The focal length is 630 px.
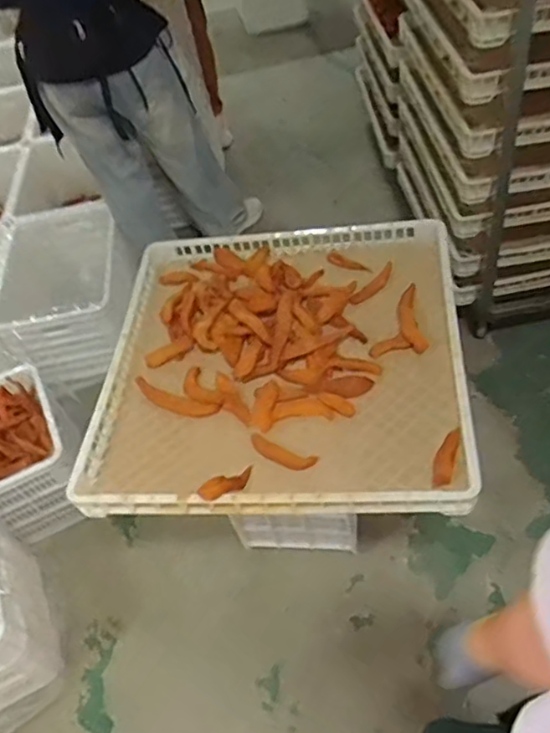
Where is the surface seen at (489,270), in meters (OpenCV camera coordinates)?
(0.577, -0.258, 1.676)

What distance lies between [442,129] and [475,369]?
2.170ft

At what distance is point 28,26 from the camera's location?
1585 millimetres

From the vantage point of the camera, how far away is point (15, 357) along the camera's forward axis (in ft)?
6.147

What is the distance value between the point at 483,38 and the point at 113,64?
0.925 m

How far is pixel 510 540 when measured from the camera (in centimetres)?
146.0

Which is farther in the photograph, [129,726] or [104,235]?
[104,235]

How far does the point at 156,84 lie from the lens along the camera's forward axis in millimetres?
1744

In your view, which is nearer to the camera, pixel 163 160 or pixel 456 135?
pixel 456 135

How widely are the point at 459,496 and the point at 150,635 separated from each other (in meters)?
0.877

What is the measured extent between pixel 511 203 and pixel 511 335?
0.456 metres

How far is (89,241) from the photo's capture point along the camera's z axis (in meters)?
2.071

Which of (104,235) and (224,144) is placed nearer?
(104,235)

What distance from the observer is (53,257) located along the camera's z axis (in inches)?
80.72

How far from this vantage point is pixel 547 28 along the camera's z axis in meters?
1.172

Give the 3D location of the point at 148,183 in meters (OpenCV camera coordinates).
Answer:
(-0.425, -0.615, 2.141)

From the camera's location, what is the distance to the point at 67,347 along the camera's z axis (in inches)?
74.55

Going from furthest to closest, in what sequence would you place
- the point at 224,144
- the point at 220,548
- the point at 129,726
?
the point at 224,144
the point at 220,548
the point at 129,726

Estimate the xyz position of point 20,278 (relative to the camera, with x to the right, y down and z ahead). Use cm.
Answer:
(-80.3, -27.8, 201.4)

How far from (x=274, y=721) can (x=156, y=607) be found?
0.382 metres

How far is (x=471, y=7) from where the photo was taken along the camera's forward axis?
1214mm

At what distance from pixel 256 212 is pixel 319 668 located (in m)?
1.581

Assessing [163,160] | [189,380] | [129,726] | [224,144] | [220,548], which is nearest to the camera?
[189,380]
